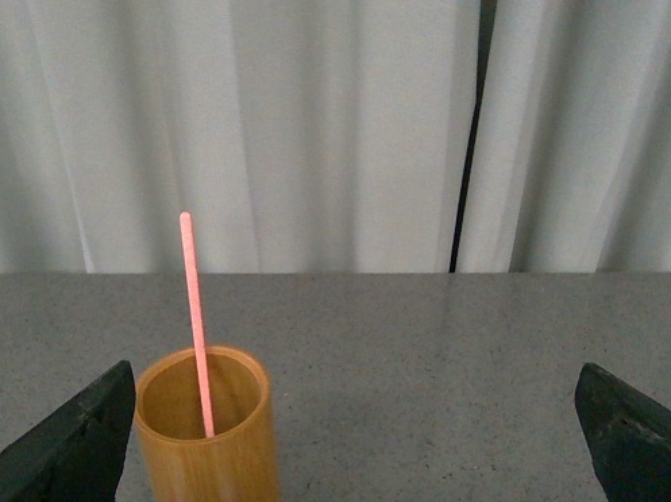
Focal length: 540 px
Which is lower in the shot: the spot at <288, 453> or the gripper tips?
the spot at <288, 453>
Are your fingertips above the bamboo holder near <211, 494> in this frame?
yes
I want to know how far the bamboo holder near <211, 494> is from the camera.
0.289 metres
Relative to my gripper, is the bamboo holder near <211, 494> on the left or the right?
left
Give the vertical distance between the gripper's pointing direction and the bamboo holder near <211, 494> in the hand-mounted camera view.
0.186 metres down
